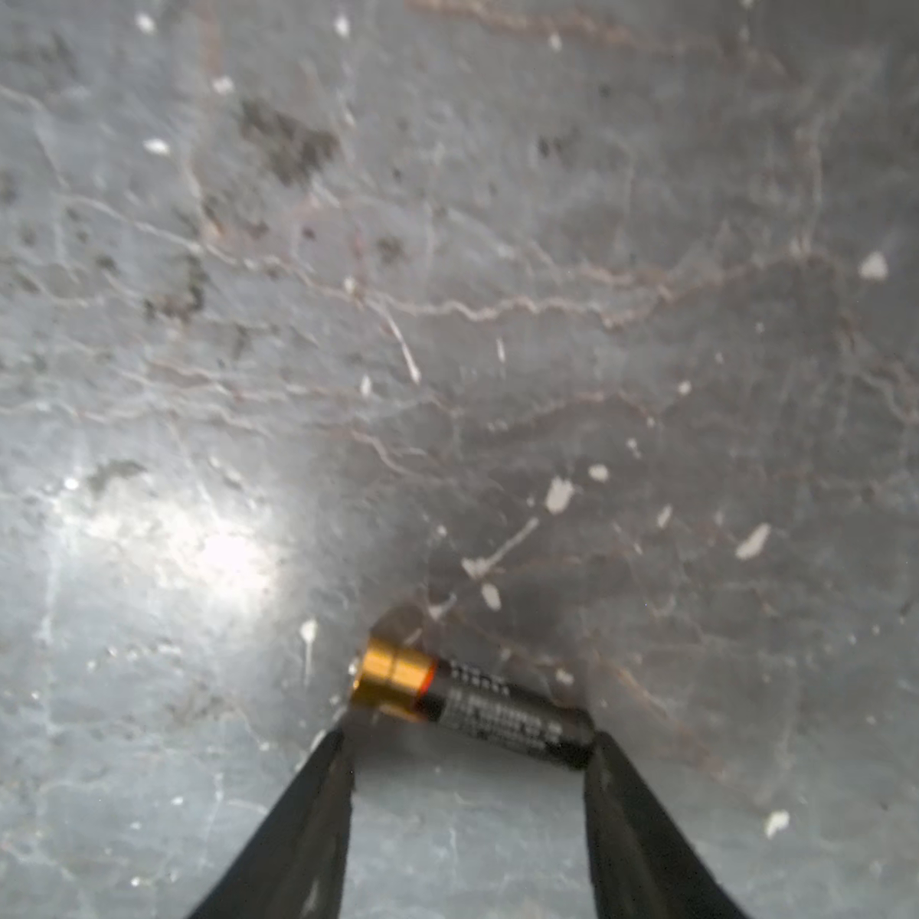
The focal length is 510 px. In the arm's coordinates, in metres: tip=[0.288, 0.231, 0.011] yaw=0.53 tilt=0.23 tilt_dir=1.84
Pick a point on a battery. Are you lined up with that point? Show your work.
Battery: at (417, 687)
Spot straight below the gripper: (463, 741)
Error right in the picture ≈ -0.008 m
Error up in the picture ≈ 0.014 m
Picture right, in the arm's axes = (cos(yaw), sin(yaw)) = (cos(0.53), sin(0.53)) = (0.863, 0.506)
Picture up, in the arm's axes = (-sin(yaw), cos(yaw)) = (-0.506, 0.863)
Move = error right × picture right + error up × picture up = -0.008 × (0.863, 0.506) + 0.014 × (-0.506, 0.863) = (-0.014, 0.008) m
New position = tip + move = (0.288, 0.231) + (-0.014, 0.008) = (0.274, 0.239) m
Distance to move = √((-0.014)² + 0.008²) = 0.016 m
Lined up (within 0.02 m)? 0.016 < 0.02, so yes
